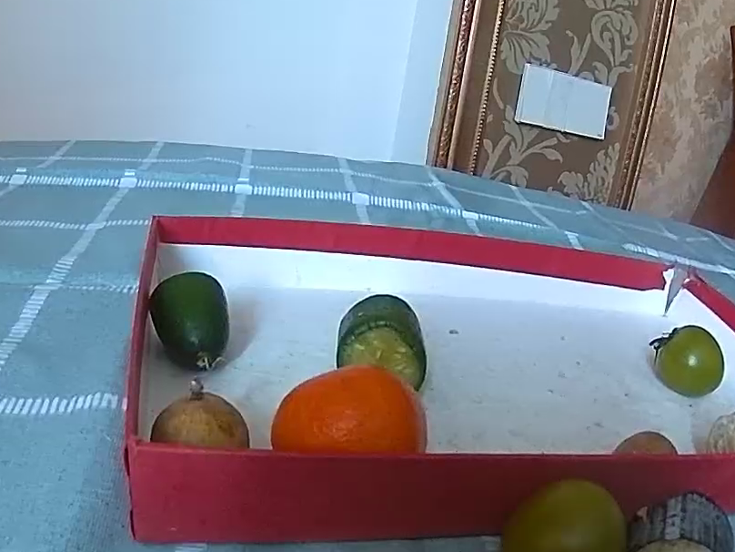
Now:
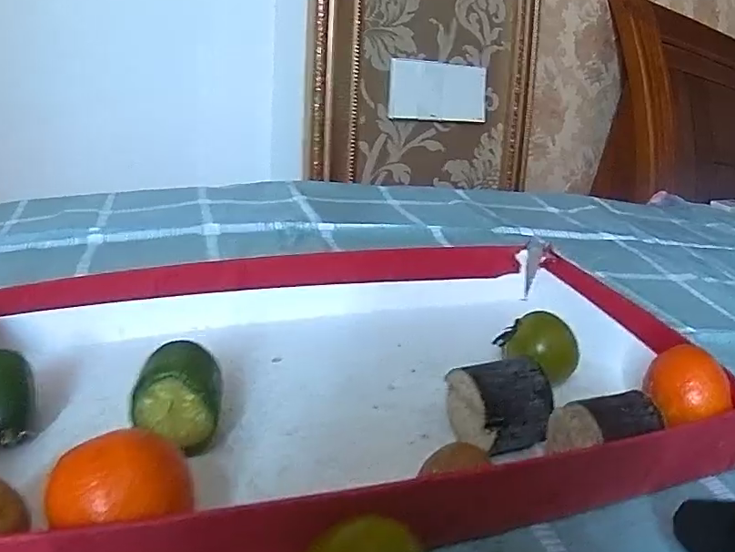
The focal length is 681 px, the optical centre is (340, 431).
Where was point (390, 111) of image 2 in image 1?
[517, 114]
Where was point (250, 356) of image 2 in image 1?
[429, 324]
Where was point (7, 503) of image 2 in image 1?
[235, 421]
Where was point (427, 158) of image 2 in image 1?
[545, 165]
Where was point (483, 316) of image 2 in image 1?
[628, 324]
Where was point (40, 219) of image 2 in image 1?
[181, 161]
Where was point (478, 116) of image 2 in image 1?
[599, 132]
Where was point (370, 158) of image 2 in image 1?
[492, 157]
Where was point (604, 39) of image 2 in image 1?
[723, 77]
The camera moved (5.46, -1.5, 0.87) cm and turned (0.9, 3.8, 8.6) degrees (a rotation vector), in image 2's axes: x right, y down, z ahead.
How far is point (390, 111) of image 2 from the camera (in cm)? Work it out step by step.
In image 1: (517, 114)
Lens distortion: too large to triangulate
Estimated depth ~ 88.1 cm
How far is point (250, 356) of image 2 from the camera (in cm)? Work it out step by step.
In image 1: (429, 324)
Lens distortion: small
Corrected for the turn = (429, 324) rotated by (-0.9, -3.8, -8.6) degrees = (367, 327)
Parallax in x = 367 - 250 = 117 px
Pixels from centre = 367 - 340 = 27 px
Depth = (focal length * move right - pixels from centre * move ahead) / parallax = (681 * 5.46 - 27 * 0.87) / 117 = (3718.26 - 23.49) / 117 = 3694.77 / 117 = 31.6 cm
